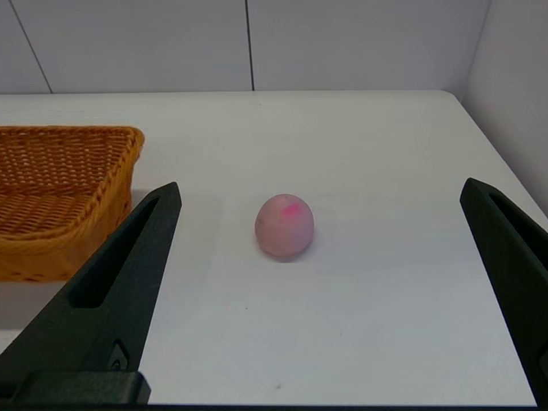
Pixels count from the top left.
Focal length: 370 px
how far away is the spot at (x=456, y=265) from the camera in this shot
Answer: 34.1cm
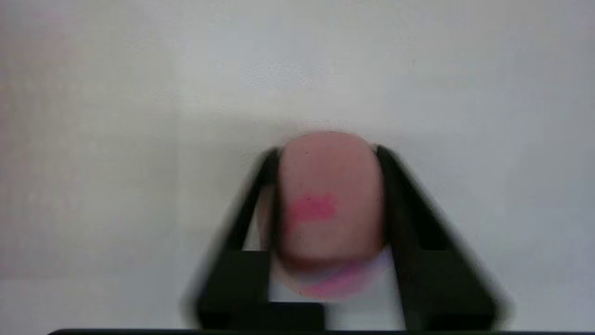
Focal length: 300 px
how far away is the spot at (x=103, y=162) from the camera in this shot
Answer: 14.2cm
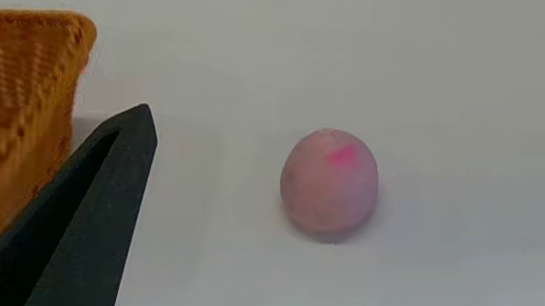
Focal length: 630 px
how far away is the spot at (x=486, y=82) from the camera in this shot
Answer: 47.5cm
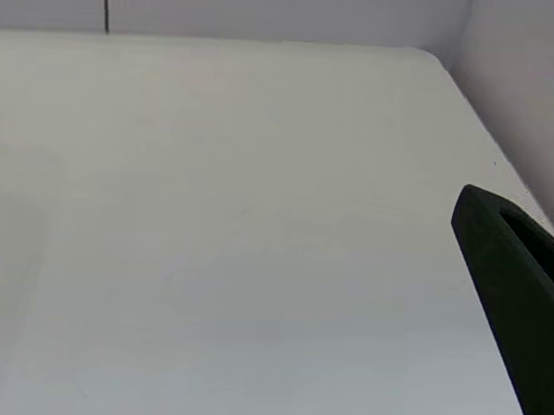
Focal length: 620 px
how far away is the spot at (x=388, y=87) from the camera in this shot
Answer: 64.4cm
